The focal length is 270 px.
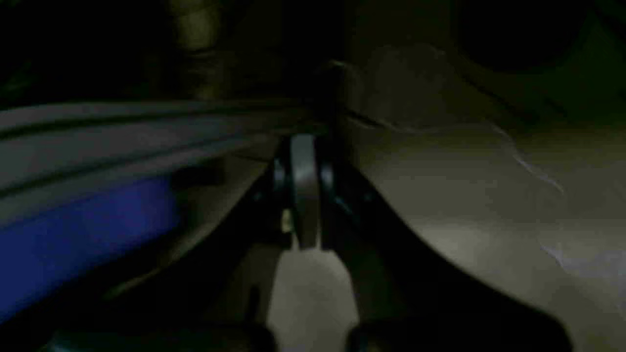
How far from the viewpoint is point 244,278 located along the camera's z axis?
6.3 cm

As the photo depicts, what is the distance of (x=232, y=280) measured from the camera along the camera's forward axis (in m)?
0.057
